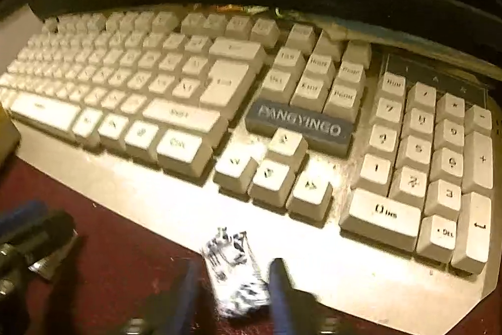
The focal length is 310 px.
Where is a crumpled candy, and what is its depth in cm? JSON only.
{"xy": [234, 276], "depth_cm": 11.3}
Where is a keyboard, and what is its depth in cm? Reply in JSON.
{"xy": [184, 111], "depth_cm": 16.4}
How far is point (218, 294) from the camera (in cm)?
11.2
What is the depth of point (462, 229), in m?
0.11
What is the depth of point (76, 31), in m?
0.25
